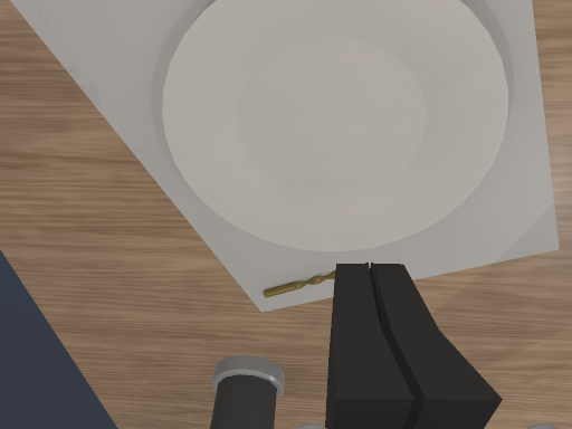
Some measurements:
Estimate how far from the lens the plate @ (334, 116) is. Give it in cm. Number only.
33.9
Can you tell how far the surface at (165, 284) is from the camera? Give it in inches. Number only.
19.6
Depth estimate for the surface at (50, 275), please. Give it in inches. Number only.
19.7
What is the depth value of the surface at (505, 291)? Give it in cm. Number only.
46.7
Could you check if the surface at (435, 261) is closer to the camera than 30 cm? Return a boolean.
false
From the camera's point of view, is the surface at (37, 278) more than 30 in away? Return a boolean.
false
